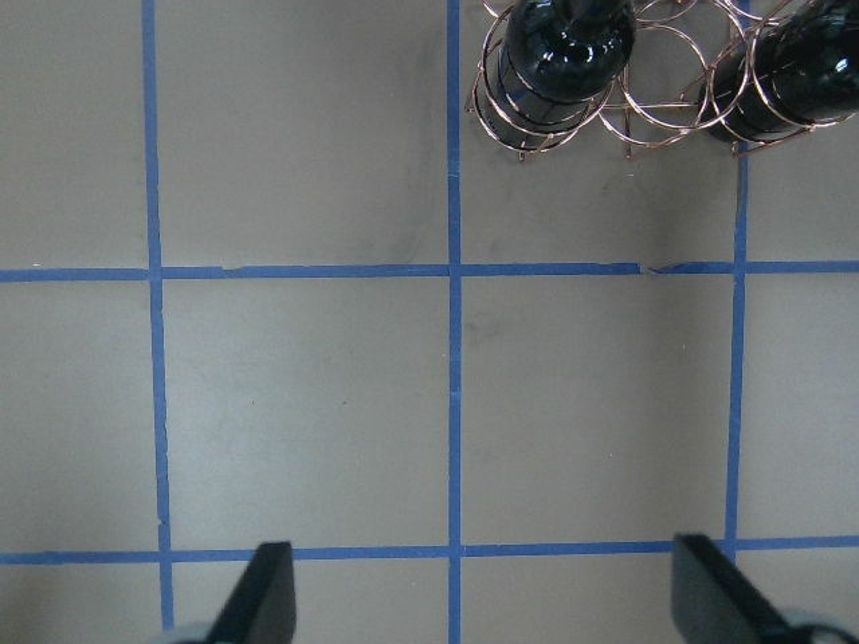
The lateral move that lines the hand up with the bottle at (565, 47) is 2.3 inches to the right.
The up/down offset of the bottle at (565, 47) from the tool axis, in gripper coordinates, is 7.4 inches up.
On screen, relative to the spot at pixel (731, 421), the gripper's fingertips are lower.
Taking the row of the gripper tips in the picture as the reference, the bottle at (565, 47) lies above it.
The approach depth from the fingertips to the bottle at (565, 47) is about 7.5 inches.
